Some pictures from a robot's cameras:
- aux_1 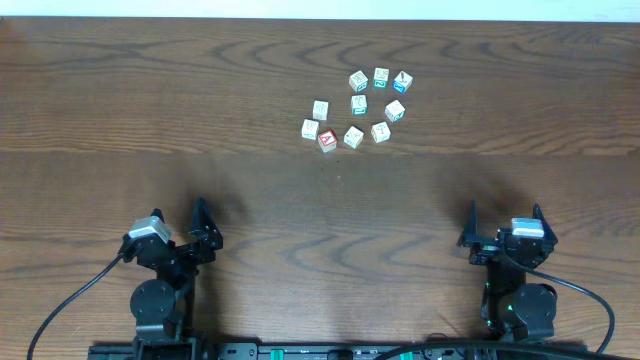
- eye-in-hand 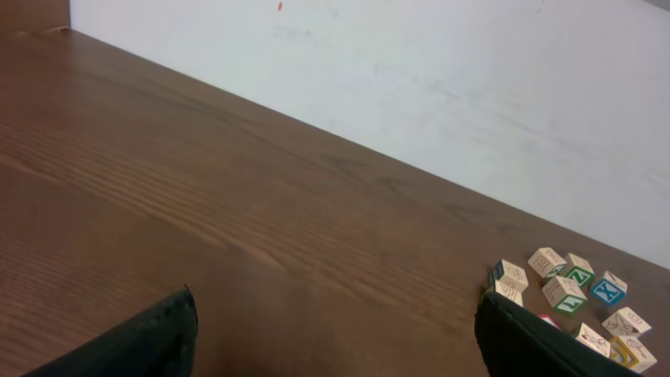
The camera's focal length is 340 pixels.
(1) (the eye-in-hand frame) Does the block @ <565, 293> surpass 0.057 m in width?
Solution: Nope.
